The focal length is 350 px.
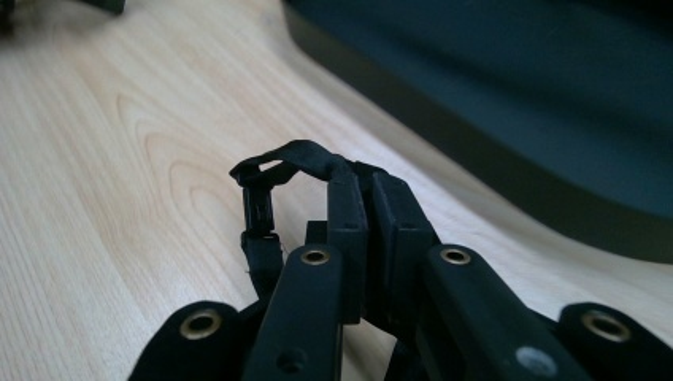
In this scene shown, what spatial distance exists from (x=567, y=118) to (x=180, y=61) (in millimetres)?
226

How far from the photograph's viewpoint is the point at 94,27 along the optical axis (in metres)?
0.259

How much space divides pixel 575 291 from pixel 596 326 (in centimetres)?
8.0

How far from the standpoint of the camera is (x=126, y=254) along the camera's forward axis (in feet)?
0.500

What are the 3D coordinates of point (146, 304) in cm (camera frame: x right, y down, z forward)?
(-7.7, 4.6, 14.0)

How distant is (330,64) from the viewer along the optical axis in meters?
0.192

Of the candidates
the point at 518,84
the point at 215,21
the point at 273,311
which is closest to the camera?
the point at 273,311

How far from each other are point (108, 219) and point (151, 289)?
0.047 m

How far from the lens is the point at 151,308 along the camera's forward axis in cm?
13.8

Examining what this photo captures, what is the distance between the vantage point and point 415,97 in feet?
0.492

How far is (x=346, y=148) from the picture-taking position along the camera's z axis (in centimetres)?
17.1

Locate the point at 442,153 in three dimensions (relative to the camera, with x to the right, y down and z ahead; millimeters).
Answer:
(50, -17, 161)

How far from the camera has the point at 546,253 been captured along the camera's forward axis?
0.133m

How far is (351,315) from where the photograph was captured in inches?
3.03

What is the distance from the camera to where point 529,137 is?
160 millimetres

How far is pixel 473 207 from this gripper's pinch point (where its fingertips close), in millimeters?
60

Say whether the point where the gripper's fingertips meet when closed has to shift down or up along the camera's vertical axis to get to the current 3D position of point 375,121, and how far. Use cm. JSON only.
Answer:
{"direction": "up", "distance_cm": 4.2}

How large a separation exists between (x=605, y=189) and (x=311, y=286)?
142 millimetres

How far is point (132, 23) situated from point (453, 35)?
0.757 feet

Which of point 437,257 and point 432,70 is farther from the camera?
point 432,70

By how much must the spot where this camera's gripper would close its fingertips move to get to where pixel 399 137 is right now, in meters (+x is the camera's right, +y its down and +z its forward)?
(0.022, -0.033, 0.058)

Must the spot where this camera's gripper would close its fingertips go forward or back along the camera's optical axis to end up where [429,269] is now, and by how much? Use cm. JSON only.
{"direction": "back", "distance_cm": 4.3}

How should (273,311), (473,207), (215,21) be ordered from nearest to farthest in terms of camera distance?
(273,311), (473,207), (215,21)

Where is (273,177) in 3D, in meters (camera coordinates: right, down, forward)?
(-0.021, -0.005, 0.118)

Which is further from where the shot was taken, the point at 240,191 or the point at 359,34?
the point at 359,34

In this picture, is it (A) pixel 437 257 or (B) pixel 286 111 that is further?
(B) pixel 286 111

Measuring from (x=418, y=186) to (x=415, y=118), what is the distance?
0.032m
